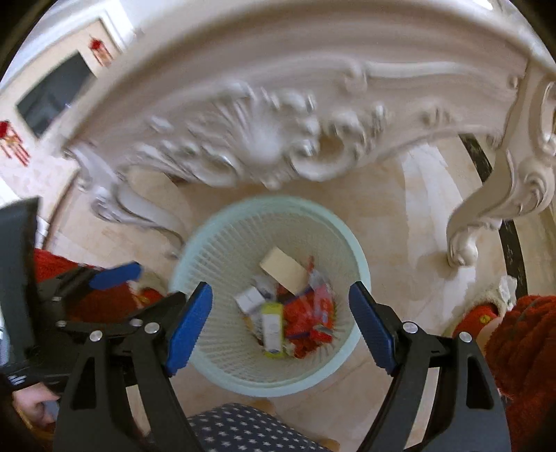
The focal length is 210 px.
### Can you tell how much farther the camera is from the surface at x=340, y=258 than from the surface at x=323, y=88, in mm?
by 130 mm

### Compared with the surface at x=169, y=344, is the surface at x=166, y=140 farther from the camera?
Yes

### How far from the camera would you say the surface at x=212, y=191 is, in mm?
Roughly 681 mm from the viewpoint.

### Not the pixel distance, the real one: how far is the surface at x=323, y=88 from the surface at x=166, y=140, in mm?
Around 184 mm, point to point.

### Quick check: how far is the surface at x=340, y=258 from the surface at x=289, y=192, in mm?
They're about 352 mm apart.

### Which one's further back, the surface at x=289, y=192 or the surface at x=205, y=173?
Looks like the surface at x=289, y=192.

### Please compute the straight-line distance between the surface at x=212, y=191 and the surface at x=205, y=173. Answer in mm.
~455 mm

